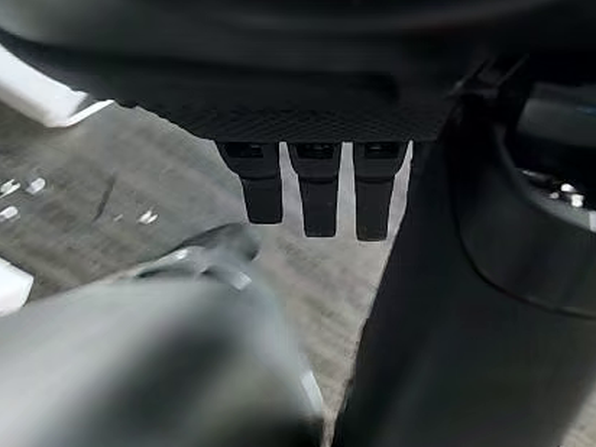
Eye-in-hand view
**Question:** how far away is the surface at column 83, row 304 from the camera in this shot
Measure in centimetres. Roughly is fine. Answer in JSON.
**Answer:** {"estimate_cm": 12}

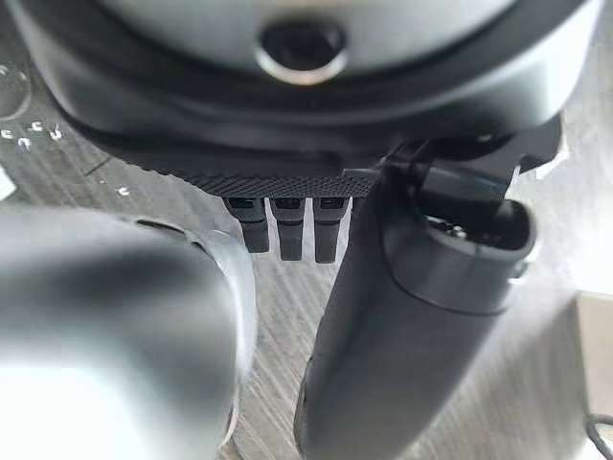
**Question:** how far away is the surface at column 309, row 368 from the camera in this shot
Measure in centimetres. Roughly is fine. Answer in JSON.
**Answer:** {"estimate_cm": 11}

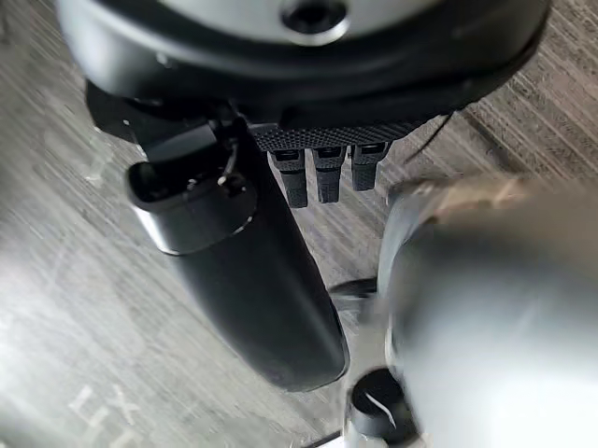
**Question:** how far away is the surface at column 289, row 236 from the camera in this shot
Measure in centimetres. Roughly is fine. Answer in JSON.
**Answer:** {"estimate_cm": 8}

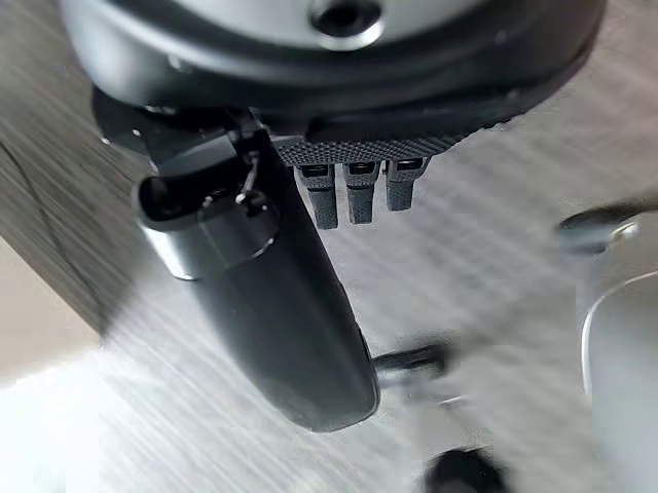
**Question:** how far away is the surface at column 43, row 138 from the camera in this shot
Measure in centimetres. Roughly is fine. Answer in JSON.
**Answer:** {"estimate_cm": 80}

